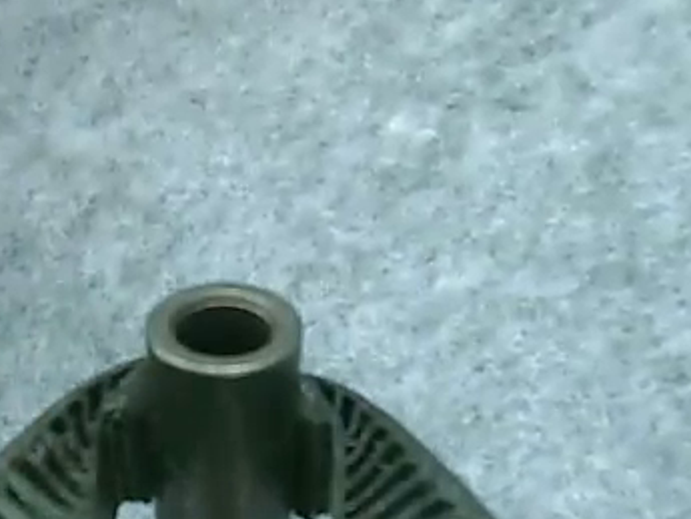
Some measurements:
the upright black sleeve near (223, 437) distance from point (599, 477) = 7 centimeters.
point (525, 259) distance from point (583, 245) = 1 centimeter.
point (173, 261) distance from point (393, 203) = 4 centimeters.
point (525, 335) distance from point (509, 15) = 6 centimeters.
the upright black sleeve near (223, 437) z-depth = 10 centimeters.
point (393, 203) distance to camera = 16 centimeters.
